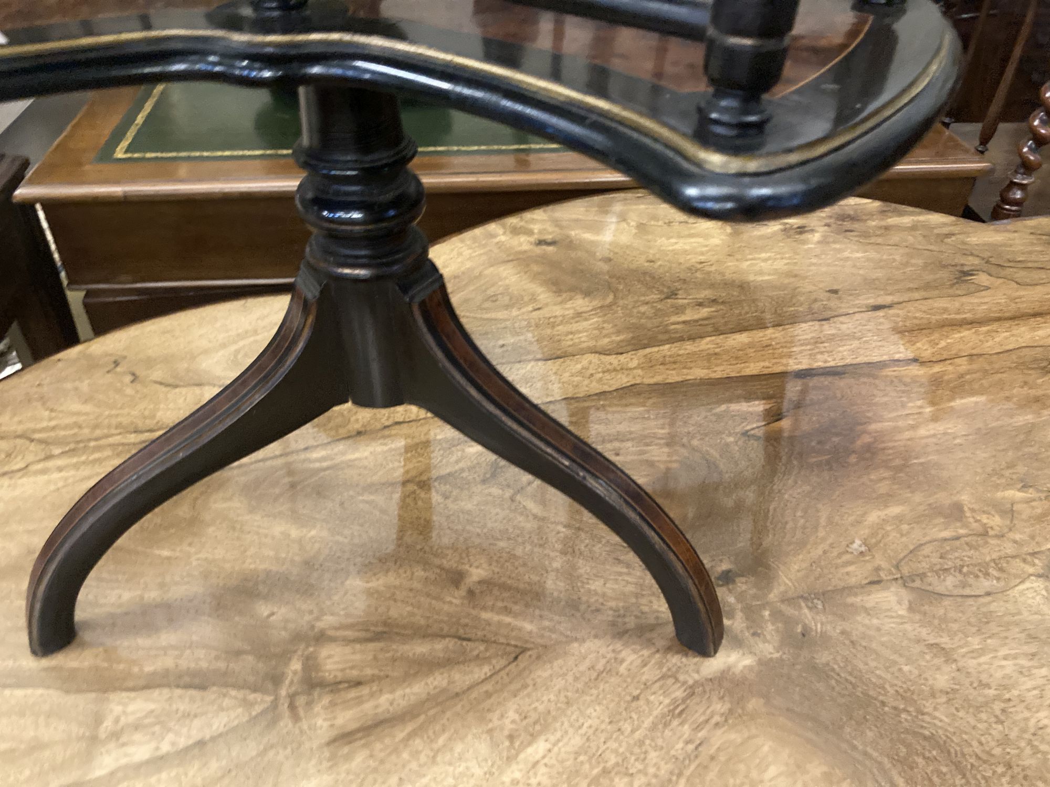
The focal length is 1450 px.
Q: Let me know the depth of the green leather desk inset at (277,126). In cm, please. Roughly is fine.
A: 154 cm or so.
